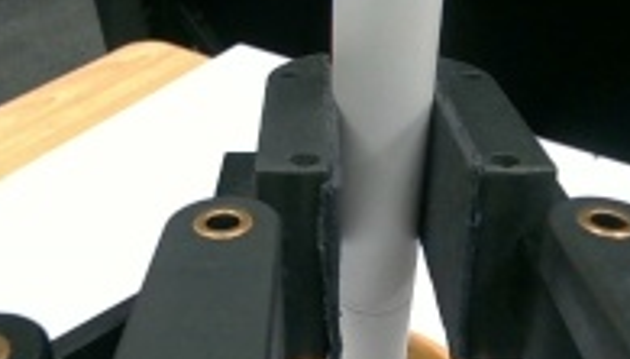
Checking point x=366, y=182 against point x=205, y=160, the one with less depth is point x=366, y=182.
The z-distance from the camera to the white pen at x=389, y=85 is 9 cm.
Measured from the camera, point x=531, y=328 is 8 cm away.
Along the camera's viewing axis, point x=124, y=276 is 31 cm out.
Relative to the camera, point x=56, y=56 is deeper than point x=573, y=240 by 186 cm.
